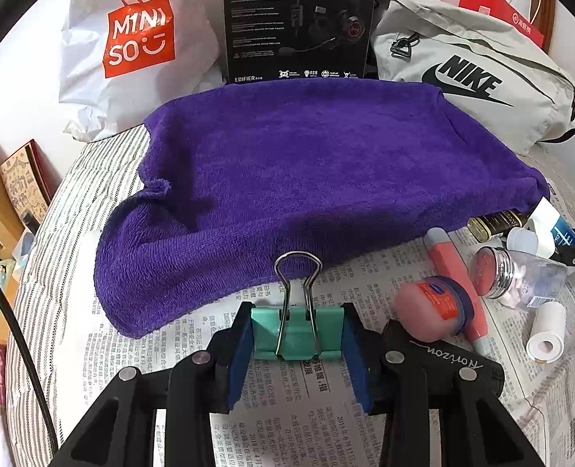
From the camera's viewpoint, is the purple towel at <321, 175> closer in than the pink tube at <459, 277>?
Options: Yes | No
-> No
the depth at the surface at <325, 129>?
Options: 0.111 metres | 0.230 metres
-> 0.230 metres
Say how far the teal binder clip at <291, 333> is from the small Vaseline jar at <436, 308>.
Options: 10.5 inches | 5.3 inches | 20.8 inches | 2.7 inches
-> 2.7 inches
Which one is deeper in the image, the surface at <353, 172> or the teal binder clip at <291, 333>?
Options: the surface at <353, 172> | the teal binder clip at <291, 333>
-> the surface at <353, 172>
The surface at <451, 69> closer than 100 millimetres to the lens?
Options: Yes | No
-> No
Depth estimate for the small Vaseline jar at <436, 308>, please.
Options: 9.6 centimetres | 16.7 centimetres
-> 9.6 centimetres
